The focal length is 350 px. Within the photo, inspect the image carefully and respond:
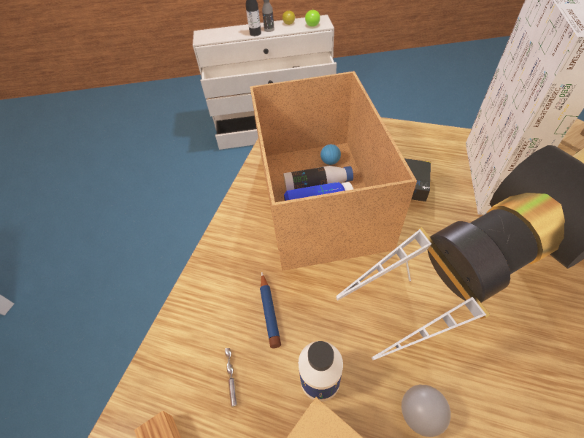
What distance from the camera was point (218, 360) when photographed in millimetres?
509

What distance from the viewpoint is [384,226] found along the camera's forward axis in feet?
1.80

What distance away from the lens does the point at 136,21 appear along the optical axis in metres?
2.34

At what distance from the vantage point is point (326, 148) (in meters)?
0.72

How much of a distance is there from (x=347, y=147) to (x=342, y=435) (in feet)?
1.88

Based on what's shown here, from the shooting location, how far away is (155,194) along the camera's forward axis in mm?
1908

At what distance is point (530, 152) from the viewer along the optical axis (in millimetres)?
526

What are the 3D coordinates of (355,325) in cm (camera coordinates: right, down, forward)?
(9.7, 16.2, 52.9)

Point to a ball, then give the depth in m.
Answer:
[331, 154], 0.716 m

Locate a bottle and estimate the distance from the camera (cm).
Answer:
[317, 177], 67.1 cm

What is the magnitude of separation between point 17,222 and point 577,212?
2.28m

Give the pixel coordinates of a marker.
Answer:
[269, 314]

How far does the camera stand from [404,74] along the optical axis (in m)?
2.52

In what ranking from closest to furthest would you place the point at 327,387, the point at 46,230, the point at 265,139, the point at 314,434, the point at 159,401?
the point at 314,434 → the point at 327,387 → the point at 159,401 → the point at 265,139 → the point at 46,230

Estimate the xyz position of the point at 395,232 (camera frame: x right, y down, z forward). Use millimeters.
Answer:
(167, 22, 566)

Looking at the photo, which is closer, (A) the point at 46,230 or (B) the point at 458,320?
(B) the point at 458,320

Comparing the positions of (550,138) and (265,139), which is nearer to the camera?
(550,138)

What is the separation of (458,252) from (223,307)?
0.36 m

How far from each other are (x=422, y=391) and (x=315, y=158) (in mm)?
493

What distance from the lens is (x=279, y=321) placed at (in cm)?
54.0
